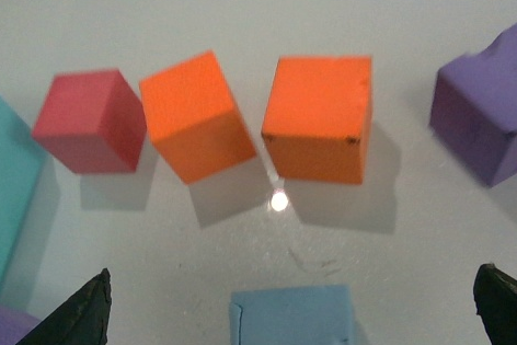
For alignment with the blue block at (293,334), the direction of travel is right.
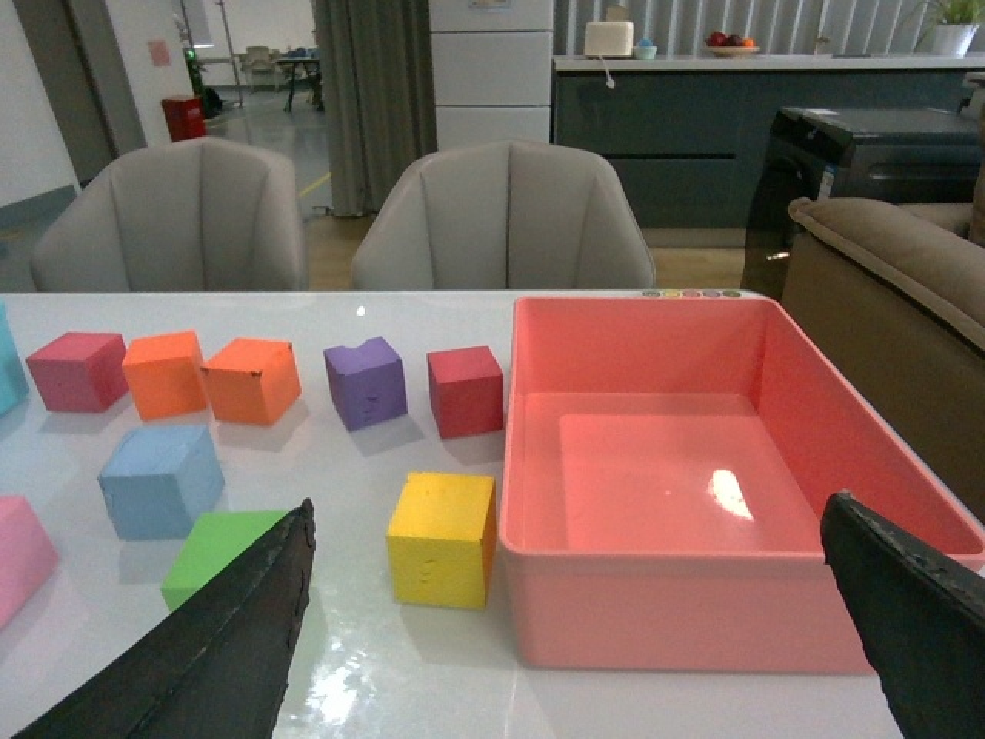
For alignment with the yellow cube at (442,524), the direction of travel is left.
